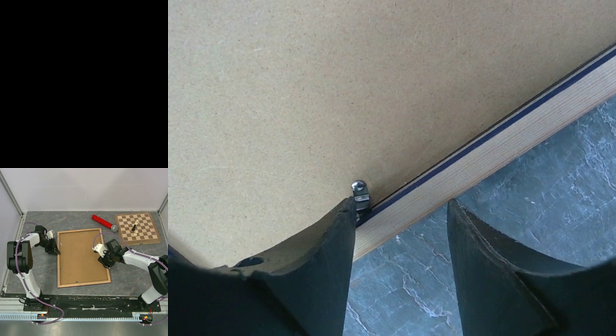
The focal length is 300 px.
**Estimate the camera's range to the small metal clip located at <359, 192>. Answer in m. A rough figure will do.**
About 0.15 m.

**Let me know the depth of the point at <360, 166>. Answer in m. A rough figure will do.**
Around 0.15 m.

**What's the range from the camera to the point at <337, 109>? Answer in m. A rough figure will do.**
0.14 m, roughly.

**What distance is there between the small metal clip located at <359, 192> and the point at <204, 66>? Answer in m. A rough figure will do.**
0.09 m

